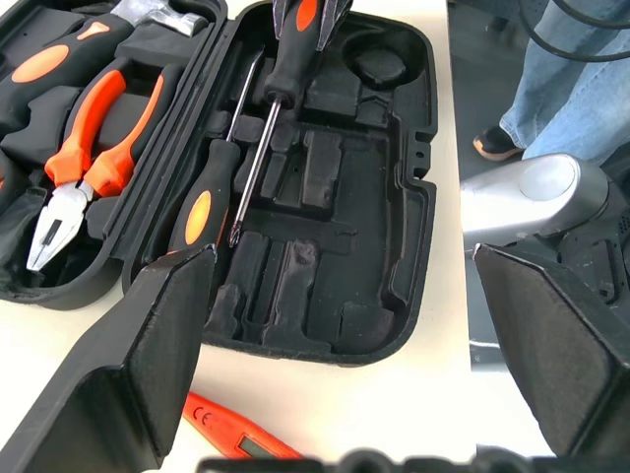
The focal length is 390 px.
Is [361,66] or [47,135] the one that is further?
[361,66]

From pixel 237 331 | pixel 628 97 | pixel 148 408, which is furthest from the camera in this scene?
pixel 628 97

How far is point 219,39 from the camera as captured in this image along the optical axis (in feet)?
0.861

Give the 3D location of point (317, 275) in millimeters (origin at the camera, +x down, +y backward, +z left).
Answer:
(20, -205, -1)

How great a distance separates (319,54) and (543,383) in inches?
9.18

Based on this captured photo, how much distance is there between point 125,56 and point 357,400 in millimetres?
256

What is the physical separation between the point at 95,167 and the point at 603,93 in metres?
0.931

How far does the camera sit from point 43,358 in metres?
0.180

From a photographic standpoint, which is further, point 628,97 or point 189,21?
point 628,97

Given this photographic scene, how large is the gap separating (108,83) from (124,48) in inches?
1.39

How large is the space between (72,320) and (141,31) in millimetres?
198

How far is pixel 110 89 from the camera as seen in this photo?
0.237m

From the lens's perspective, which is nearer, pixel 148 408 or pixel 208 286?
pixel 148 408

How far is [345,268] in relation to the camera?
0.209 m

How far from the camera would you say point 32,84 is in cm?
22.7

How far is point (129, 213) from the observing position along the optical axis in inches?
7.47

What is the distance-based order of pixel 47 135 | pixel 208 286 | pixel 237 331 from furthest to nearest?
pixel 47 135
pixel 237 331
pixel 208 286

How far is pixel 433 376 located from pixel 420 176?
10.8cm

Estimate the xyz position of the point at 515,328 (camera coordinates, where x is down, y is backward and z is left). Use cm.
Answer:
(2.0, -8.3, -4.3)

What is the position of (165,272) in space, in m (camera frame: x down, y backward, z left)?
(0.007, -0.076, 0.029)

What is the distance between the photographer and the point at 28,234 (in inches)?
7.42

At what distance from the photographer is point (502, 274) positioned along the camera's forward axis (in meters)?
0.089

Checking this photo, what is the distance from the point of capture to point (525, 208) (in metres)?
0.400
